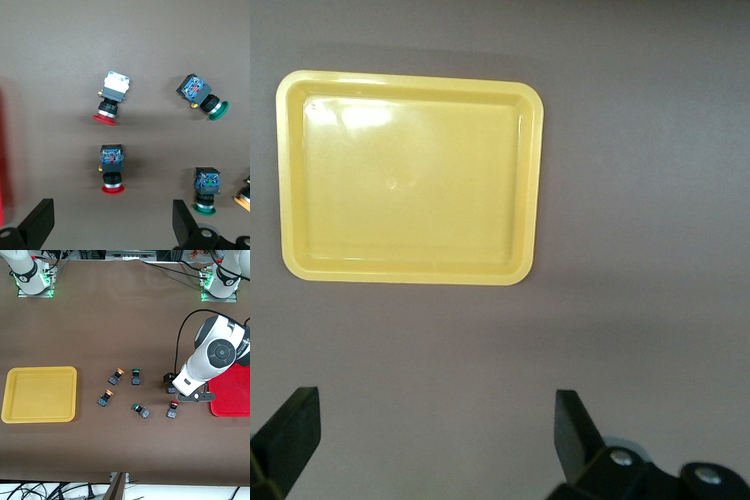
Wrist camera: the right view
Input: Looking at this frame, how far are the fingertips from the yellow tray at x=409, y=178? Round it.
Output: 42 centimetres
